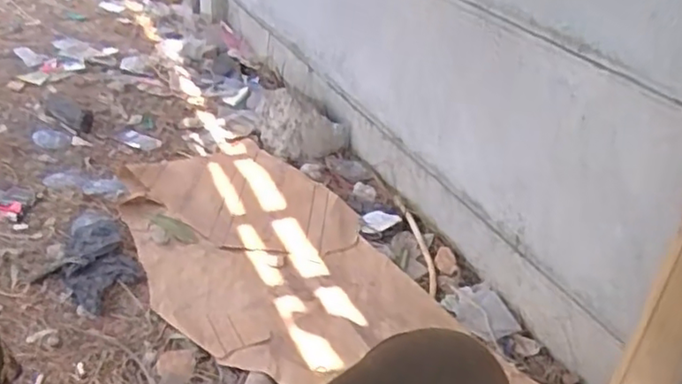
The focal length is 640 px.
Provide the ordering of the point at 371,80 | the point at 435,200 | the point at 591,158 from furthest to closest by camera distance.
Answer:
the point at 371,80 > the point at 435,200 > the point at 591,158

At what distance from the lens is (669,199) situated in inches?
37.91

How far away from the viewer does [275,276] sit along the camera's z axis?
136.5 centimetres

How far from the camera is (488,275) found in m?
1.37

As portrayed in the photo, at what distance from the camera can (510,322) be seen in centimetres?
130.2

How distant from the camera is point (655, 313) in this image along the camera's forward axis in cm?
87.2

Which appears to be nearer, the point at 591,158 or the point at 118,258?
the point at 591,158

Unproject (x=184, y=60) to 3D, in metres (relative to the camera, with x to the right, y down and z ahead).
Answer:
(-0.543, -0.454, 2.221)

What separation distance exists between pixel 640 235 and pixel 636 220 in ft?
0.08

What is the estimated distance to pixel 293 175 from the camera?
1.65m

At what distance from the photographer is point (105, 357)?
108.5cm

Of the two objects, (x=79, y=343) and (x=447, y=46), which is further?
(x=447, y=46)

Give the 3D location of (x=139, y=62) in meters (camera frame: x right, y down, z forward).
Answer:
(-0.673, -0.431, 2.139)

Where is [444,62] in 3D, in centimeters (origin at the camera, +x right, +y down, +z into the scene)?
(23.4, -29.2, 144.8)

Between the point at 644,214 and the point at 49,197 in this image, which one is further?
the point at 49,197

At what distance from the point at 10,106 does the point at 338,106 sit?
2.976 feet

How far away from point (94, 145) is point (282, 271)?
2.122ft

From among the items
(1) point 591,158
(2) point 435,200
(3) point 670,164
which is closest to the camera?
(3) point 670,164

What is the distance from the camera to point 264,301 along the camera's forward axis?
1.27 metres

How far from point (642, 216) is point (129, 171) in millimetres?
1133

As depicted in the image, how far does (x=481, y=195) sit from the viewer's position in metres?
1.39

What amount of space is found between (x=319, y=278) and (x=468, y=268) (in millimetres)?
336

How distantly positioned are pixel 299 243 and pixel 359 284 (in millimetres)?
169
